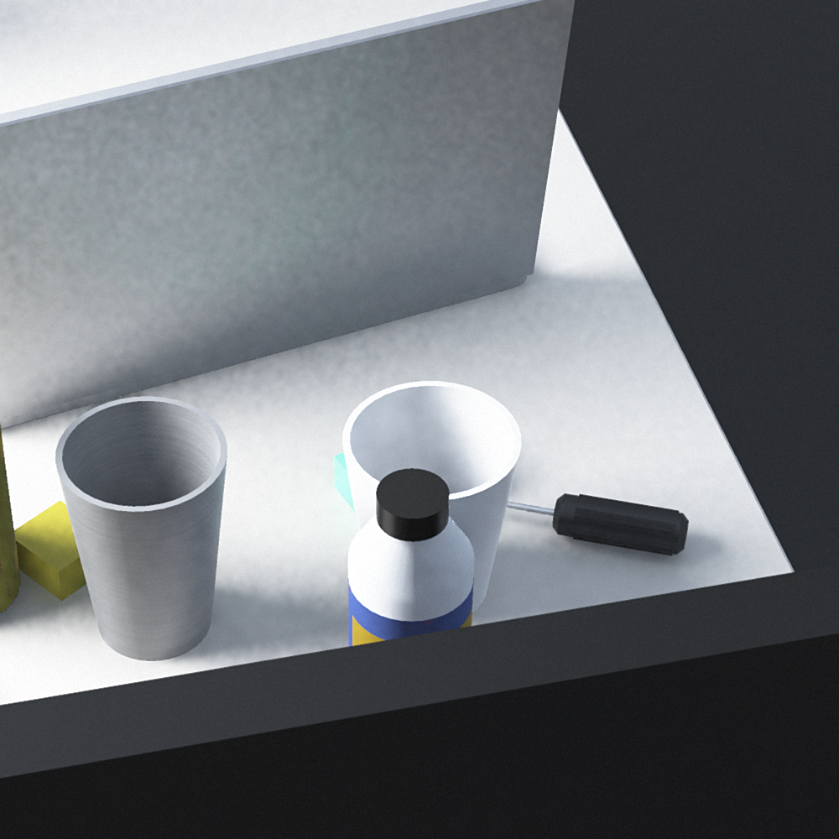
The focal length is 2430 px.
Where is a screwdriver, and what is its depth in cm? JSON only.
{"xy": [616, 523], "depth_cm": 111.9}
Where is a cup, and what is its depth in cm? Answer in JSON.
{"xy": [152, 545], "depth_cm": 101.6}
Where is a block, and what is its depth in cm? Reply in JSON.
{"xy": [50, 551], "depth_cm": 109.8}
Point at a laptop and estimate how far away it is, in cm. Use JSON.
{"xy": [272, 200], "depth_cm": 115.0}
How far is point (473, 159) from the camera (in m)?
1.19
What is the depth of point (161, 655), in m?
1.07
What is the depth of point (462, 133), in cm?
117.3
